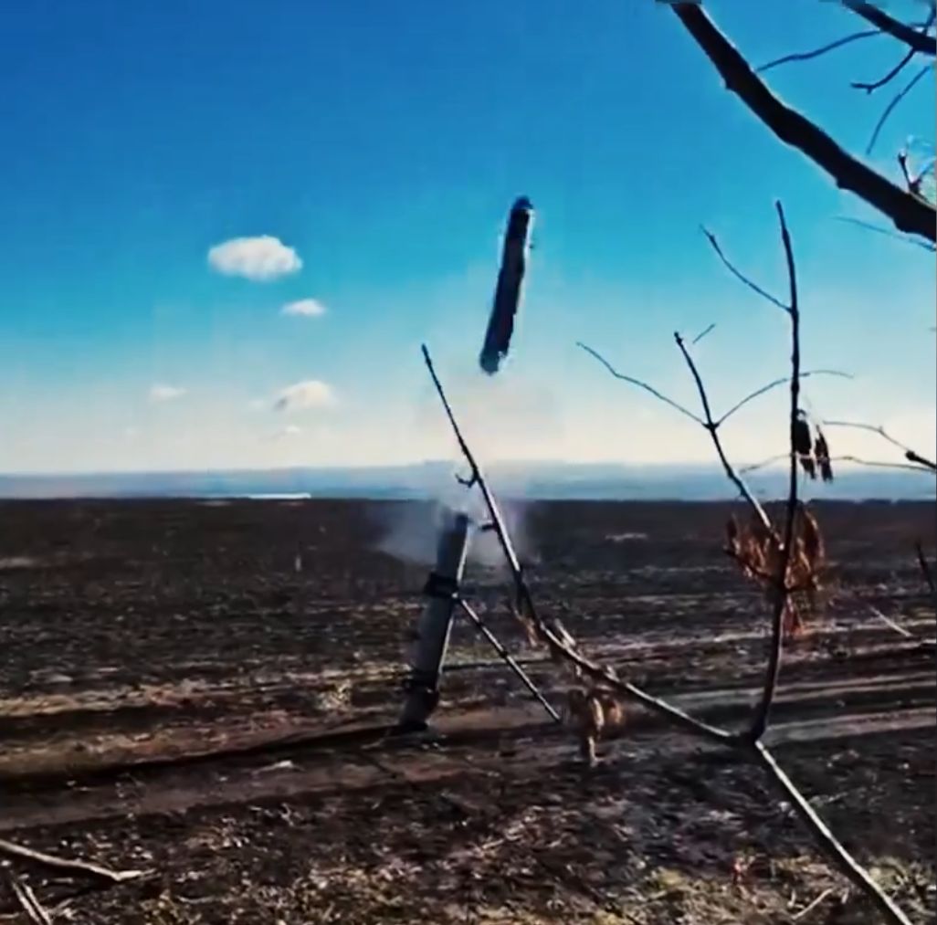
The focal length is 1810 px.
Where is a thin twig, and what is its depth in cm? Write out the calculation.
Pixel: (790, 509)
Edge pixels: (756, 741), (779, 202)
Size in the image = √((779 - 756)² + (741 - 202)²) = 539 px
Actual size ≈ 82.5 cm
Distance from the camera = focal length × actual size / size in the image = 1810 × 82.5 / 539 = 277.0 cm
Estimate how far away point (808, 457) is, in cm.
279.0
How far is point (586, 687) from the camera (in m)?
2.846
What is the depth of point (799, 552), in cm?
275.4
